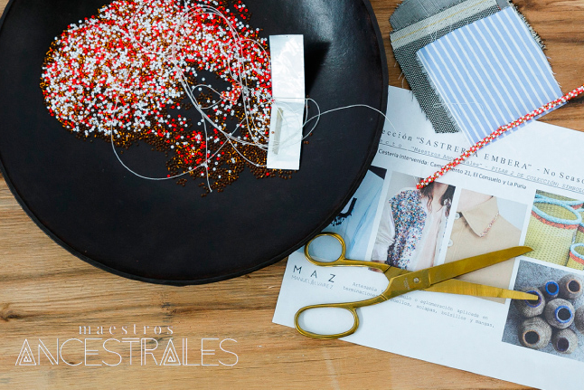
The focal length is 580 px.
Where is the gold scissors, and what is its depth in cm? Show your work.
Position in the image: (415, 281)
Edge pixels: (296, 312), (531, 249)
Size in pixels = sqrt((531 - 296)^2 + (312 - 249)^2) = 243 px
Actual size: about 20.2 cm
Depth = focal length * actual size / size in pixels = 580 * 20.2 / 243 = 48.2 cm
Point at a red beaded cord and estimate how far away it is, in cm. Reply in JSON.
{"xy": [529, 118], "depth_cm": 49.3}
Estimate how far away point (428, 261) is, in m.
0.502
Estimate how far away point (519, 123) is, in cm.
49.3
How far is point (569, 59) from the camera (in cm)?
49.9
